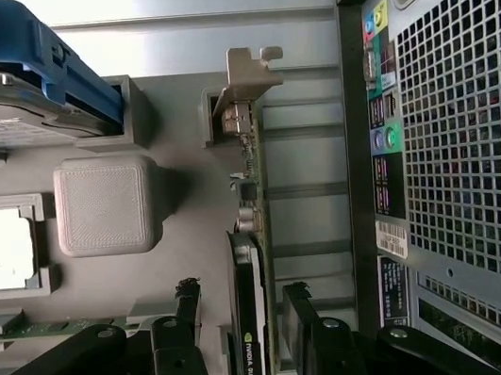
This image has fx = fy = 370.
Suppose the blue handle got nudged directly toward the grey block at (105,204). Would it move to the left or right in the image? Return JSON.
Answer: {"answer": "right"}
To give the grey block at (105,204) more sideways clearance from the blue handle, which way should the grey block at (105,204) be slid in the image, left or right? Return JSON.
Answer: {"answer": "right"}
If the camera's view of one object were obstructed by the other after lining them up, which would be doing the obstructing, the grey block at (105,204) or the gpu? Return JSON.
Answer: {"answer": "the grey block"}
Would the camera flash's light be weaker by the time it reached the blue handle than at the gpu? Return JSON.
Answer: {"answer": "no"}
